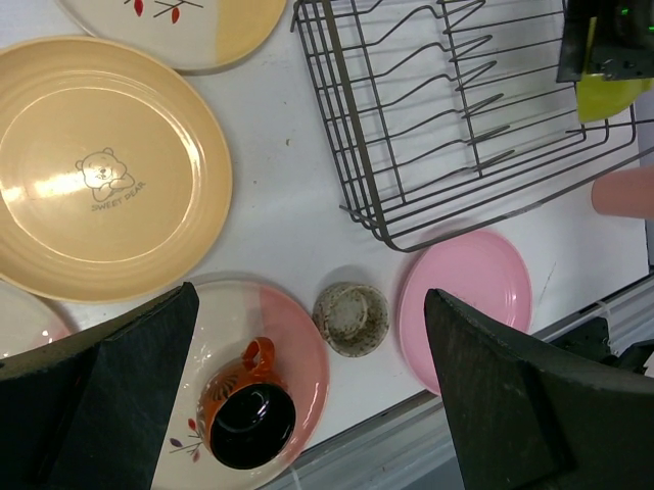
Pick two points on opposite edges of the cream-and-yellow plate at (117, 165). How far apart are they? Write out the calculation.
Actual span ≈ 19.9 cm
Endpoints: (115, 44), (115, 300)
Span in pixels = 300 - 44 = 256 px
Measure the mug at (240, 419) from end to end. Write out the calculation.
Actual span ≈ 7.6 cm
Endpoints: (210, 448), (282, 381)
Span in pixels = sqrt((282 - 210)^2 + (448 - 381)^2) = 98 px
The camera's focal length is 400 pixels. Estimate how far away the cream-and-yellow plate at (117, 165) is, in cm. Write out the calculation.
Depth = focal length * actual span / span in pixels = 400 * 19.9 / 256 = 31.1 cm
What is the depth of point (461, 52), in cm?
45.5
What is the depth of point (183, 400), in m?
0.360
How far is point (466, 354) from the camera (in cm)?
10.7
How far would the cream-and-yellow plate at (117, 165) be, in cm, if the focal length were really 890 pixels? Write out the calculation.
Depth = focal length * actual span / span in pixels = 890 * 19.9 / 256 = 69.2 cm
